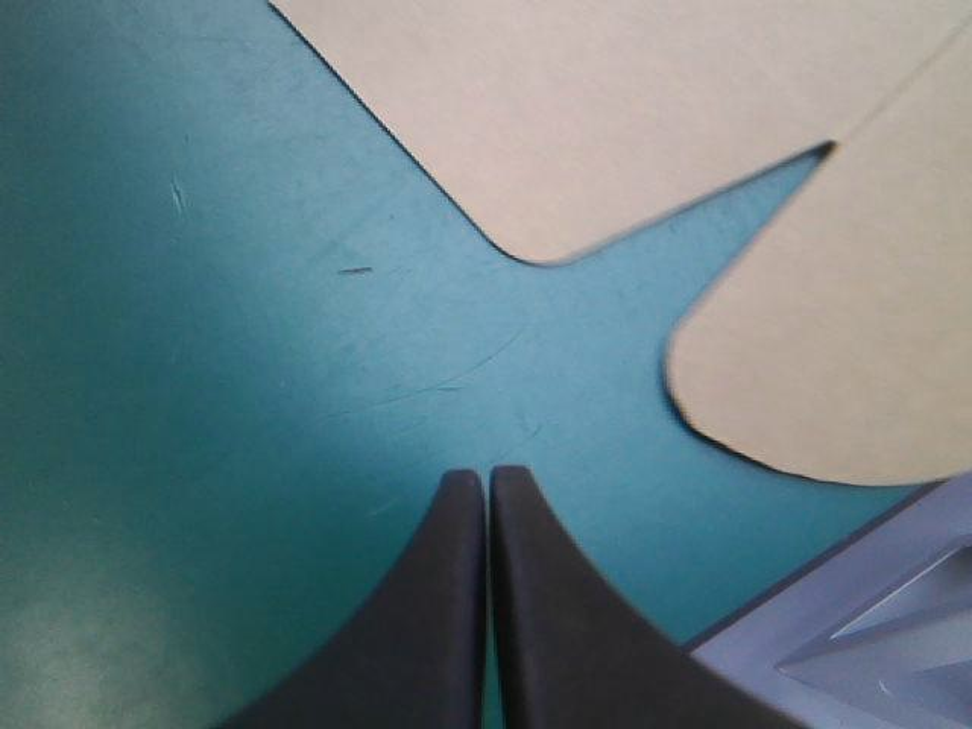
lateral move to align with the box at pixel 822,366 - Right 3.7 inches
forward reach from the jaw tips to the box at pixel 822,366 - 3.6 inches
